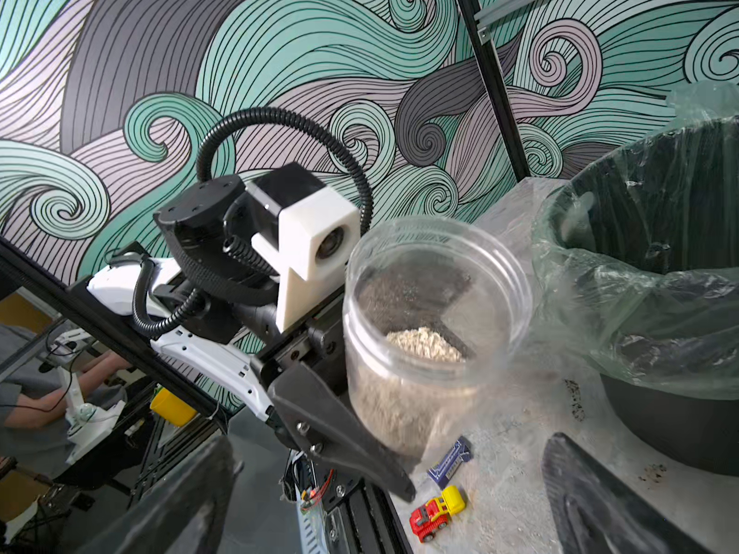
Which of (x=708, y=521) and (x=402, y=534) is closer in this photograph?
(x=708, y=521)

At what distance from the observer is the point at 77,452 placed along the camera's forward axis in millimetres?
1269

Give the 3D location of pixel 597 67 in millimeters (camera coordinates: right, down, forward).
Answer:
(433, -370, 566)

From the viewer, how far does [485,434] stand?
0.428 metres

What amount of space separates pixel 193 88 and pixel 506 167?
76.8cm

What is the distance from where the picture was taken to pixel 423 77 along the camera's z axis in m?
0.717

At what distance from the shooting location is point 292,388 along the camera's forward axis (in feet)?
0.511

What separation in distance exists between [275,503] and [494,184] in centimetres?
85.5

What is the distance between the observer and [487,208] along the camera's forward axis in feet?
2.900

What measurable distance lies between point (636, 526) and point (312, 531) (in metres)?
0.517

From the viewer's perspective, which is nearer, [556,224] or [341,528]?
[556,224]

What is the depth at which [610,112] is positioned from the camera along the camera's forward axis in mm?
596

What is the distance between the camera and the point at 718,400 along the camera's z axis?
22.6cm

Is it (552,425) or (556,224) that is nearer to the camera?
(556,224)

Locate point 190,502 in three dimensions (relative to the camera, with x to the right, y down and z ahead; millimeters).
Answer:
(-45, 53, 81)

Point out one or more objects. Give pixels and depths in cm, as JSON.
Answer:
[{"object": "bin", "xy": [722, 432], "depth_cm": 25.2}]

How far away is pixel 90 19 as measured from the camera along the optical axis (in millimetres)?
520

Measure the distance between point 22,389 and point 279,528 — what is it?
1.316 meters
